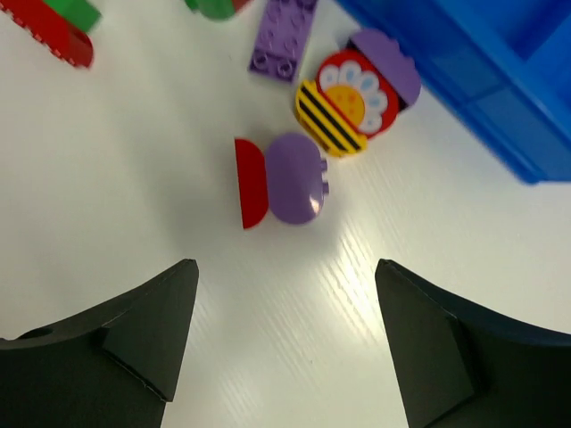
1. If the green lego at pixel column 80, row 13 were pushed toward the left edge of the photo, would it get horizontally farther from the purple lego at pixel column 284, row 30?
yes
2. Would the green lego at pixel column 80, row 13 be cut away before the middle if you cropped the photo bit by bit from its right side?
no
